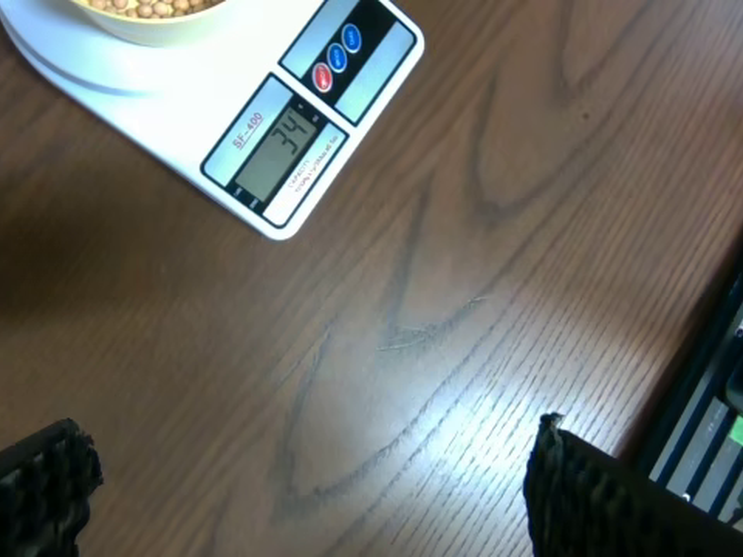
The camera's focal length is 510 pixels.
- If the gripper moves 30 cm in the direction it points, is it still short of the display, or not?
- nope
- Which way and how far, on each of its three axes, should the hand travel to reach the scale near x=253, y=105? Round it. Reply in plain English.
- Reaching the scale means the fingers travel 3 cm left, 4 cm up and 21 cm forward.
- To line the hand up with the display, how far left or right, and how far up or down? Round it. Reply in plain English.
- The in-plane displacement between the gripper axis and the display amounts to 1 cm left and 2 cm up.
